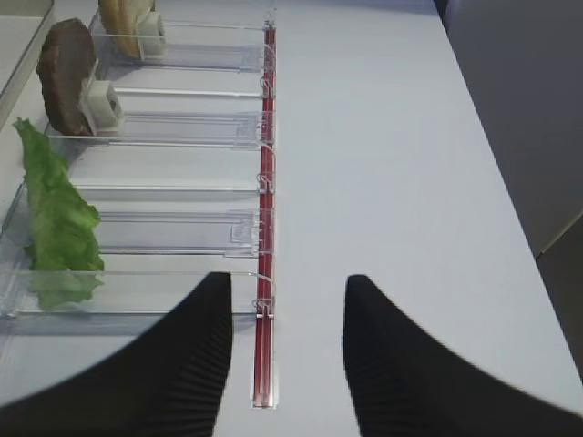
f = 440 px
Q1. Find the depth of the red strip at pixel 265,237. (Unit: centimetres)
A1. 33.6 cm

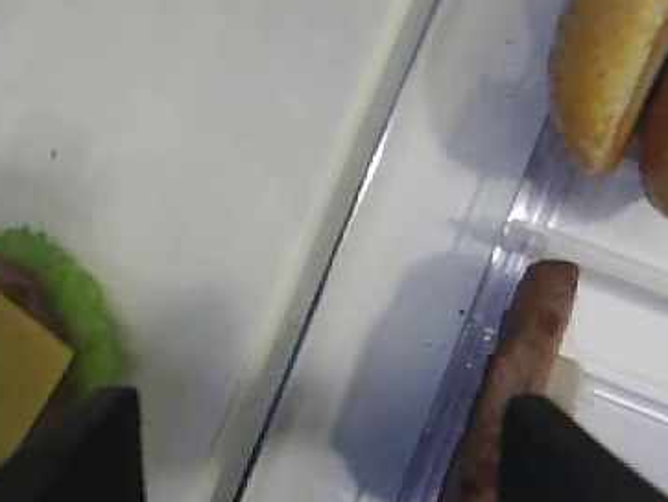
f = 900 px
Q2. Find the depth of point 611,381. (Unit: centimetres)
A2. 31.2 cm

